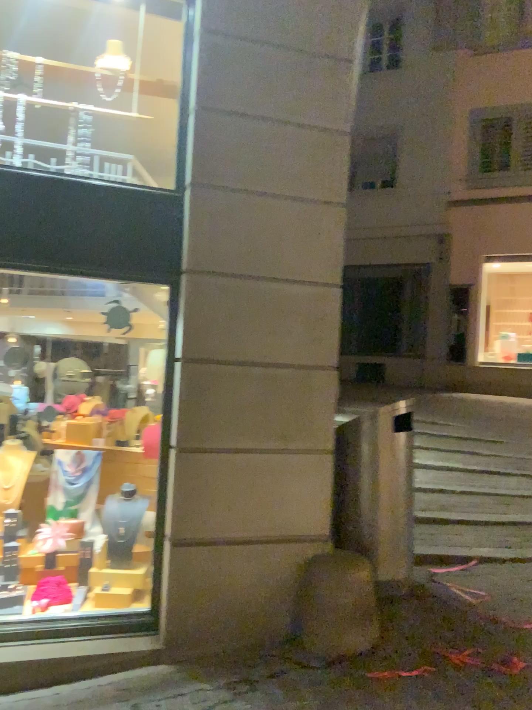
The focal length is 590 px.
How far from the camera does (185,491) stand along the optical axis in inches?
122

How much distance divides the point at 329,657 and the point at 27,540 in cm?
189

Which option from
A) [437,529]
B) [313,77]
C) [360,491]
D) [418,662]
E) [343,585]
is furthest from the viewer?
[437,529]

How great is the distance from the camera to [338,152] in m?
3.39

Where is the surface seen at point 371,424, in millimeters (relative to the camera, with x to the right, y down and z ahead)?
(645, 467, 3578)

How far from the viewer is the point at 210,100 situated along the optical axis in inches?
125

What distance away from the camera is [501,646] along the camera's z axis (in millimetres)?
3012

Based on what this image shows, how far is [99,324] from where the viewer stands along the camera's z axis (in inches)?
126

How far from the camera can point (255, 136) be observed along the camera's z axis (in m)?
3.25

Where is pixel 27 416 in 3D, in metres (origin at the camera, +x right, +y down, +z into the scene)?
(-1.23, 0.36, 3.06)

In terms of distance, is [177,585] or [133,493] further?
[133,493]

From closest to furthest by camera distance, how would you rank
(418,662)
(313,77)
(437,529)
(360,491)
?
1. (418,662)
2. (313,77)
3. (360,491)
4. (437,529)

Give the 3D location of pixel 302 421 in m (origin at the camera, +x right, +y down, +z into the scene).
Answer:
(0.21, 0.42, 3.30)

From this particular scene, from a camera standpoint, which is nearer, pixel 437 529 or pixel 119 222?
pixel 119 222

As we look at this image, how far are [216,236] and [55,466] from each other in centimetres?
187

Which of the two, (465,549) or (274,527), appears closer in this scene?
(274,527)

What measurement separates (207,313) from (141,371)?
20.2 inches

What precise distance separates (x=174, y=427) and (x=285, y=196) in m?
1.40

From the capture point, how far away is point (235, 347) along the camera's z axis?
320cm

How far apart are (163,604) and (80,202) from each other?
2.14 m

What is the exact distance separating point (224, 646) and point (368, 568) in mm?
976

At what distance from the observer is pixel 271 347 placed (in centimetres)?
326

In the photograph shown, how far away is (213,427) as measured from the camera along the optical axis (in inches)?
124
